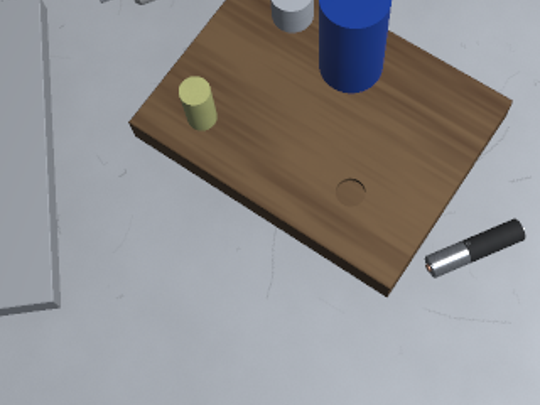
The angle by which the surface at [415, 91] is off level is 0 degrees.
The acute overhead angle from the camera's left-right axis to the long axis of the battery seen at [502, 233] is 23 degrees.
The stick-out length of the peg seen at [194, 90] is 27 millimeters.
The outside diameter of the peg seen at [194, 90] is 14 millimeters.
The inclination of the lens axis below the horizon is 71 degrees.
